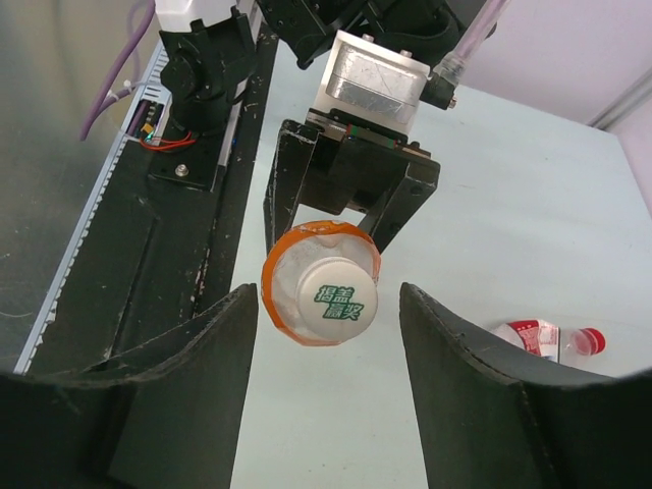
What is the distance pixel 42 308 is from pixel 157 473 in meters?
0.372

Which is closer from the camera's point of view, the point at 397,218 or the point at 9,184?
the point at 397,218

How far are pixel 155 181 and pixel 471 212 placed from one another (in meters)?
0.430

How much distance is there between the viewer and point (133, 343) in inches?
14.50

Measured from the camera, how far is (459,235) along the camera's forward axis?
55.9 cm

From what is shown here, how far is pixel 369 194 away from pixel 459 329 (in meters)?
0.191

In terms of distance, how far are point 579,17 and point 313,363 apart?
2.394ft

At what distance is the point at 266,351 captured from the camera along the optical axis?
15.96 inches

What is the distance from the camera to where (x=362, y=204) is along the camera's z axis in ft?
0.983

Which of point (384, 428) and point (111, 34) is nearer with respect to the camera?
point (384, 428)

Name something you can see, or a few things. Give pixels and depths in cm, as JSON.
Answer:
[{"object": "white cap", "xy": [328, 303], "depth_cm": 15.5}]

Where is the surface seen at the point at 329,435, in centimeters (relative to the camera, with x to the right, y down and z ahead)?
(-0.1, 18.2, 38.3)

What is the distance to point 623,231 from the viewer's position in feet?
2.205

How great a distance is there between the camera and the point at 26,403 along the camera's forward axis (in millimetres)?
42

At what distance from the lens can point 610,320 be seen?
22.18 inches

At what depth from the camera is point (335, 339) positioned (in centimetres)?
16.0

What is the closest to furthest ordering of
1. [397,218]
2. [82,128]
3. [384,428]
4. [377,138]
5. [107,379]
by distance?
1. [107,379]
2. [377,138]
3. [397,218]
4. [384,428]
5. [82,128]

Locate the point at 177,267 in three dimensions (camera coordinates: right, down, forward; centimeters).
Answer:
(-16.0, 2.1, 41.7)
